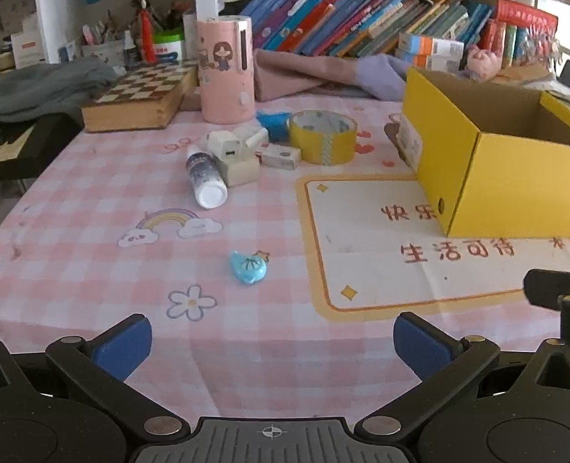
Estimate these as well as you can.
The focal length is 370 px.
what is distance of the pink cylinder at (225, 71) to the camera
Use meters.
I'd estimate 0.501 metres.

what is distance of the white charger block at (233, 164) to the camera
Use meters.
I'd estimate 0.403 metres.

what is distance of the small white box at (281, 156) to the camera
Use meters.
I'd estimate 0.445 metres.

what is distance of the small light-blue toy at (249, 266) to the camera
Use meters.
I'd estimate 0.305 metres.

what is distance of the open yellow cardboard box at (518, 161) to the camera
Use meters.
I'd estimate 0.293 metres.

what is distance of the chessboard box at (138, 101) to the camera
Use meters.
I'd estimate 0.518 metres.

